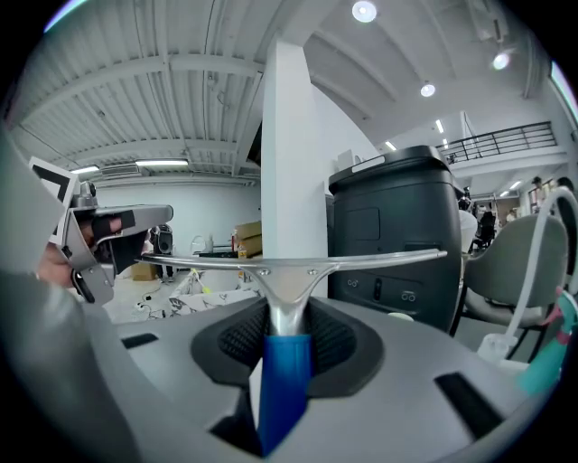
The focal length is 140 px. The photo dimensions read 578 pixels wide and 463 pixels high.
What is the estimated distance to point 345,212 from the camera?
0.576m

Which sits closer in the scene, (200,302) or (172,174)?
(200,302)

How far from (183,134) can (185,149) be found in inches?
11.44

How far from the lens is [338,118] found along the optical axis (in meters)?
1.945

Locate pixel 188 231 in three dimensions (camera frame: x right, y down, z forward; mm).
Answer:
(-2770, 35, 3282)

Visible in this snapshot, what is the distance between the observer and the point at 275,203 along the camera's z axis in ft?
1.613

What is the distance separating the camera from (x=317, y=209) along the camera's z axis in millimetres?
568

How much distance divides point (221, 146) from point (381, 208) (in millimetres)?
2937

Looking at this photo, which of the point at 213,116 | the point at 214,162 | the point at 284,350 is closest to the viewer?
the point at 284,350

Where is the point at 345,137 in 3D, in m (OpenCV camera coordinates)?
(0.964, -1.558, 1.961)

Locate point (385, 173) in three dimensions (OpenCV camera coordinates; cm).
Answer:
(33.6, -19.7, 39.7)

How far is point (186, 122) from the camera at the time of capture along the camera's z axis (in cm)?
157.4

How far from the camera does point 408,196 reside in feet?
1.146

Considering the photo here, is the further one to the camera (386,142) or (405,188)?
(386,142)

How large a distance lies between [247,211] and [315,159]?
3752 mm

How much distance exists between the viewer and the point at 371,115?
13.263ft

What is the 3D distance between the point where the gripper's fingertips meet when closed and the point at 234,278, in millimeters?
959

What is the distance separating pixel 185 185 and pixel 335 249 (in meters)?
4.343

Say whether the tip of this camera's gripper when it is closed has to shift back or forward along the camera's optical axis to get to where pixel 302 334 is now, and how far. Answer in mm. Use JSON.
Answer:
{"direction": "back", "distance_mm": 25}

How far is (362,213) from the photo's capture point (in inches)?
19.62

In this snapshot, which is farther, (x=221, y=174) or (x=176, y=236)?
(x=221, y=174)

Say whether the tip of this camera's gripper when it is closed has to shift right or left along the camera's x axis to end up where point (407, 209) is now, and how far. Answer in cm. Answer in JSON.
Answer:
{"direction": "right", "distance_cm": 39.0}

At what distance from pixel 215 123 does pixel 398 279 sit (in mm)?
2889

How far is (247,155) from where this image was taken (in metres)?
2.523

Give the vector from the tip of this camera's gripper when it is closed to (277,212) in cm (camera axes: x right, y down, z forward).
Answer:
(-3.2, -11.7, 37.9)

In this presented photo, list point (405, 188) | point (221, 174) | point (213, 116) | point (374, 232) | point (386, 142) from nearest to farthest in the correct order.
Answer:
point (405, 188)
point (374, 232)
point (213, 116)
point (221, 174)
point (386, 142)

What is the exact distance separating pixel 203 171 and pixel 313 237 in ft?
13.911
